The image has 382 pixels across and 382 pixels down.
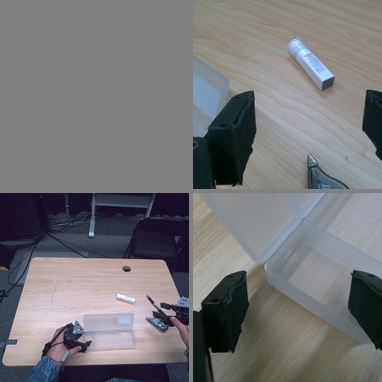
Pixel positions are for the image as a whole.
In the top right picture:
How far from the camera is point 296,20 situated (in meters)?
0.369

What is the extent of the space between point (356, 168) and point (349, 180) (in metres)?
0.013

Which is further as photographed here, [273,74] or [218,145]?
[273,74]

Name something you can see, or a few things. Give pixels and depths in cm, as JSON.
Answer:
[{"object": "white tube", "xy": [309, 63], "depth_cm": 25.8}, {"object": "wooden tabletop", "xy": [381, 66], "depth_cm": 27.5}]

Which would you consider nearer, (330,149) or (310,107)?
(330,149)

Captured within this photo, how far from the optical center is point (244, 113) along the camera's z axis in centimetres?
8.2

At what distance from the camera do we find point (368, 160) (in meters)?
0.193

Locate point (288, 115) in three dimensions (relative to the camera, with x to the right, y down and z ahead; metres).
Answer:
(0.001, 0.025, 0.232)

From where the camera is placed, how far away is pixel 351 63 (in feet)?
0.928

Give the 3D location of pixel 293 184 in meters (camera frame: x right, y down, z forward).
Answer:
(0.006, 0.082, 0.183)

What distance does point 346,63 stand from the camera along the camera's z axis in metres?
0.285

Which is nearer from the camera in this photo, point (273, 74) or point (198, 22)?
point (273, 74)

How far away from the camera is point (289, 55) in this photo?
11.99 inches

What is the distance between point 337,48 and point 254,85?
0.144m

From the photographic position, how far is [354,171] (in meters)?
0.187

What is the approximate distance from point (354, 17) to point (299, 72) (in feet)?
0.586

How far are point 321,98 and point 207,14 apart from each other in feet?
1.010

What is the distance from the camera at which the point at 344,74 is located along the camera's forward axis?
0.270 meters
